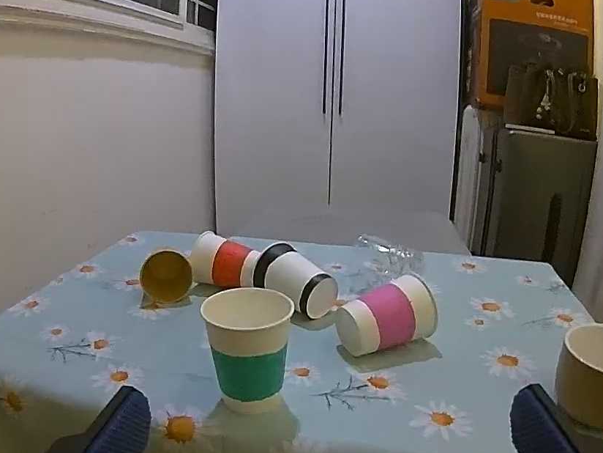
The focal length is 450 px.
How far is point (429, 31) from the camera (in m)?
1.570
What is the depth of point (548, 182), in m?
1.221
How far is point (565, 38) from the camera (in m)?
1.235
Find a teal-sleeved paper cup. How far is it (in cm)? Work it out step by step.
Location: (244, 308)
Edges: (247, 288), (247, 413)
Apparent size = 413 - 288 = 125 px
Physical size ≈ 10.8 cm
Distance from the camera = focal length * physical size / apparent size = 450 * 10.8 / 125 = 38.9 cm
